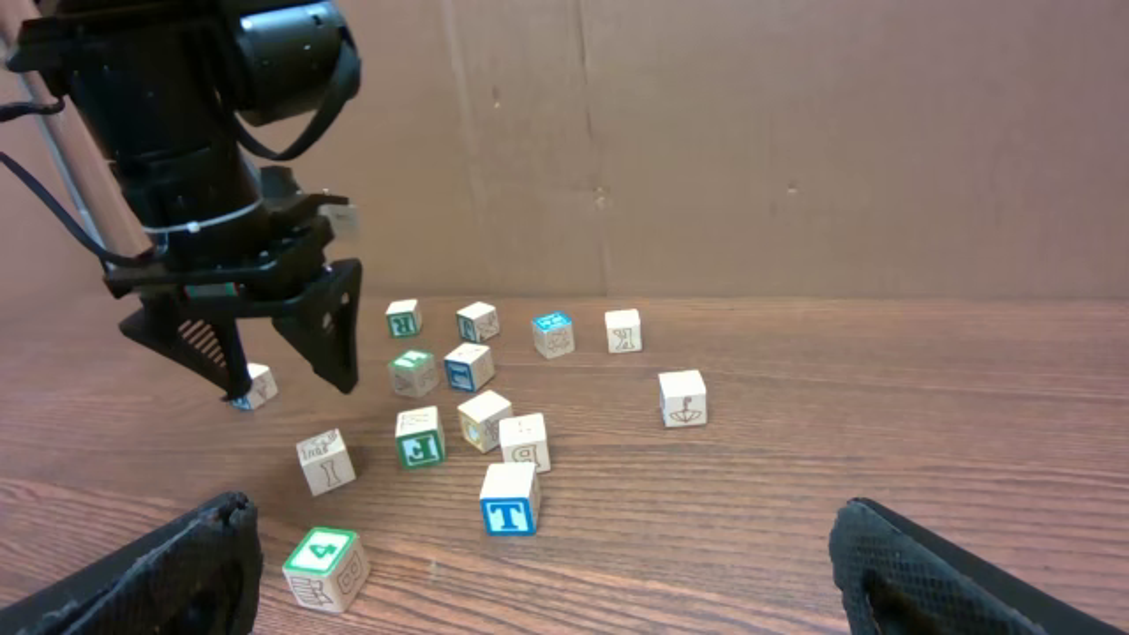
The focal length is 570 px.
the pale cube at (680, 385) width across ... 3.2 cm.
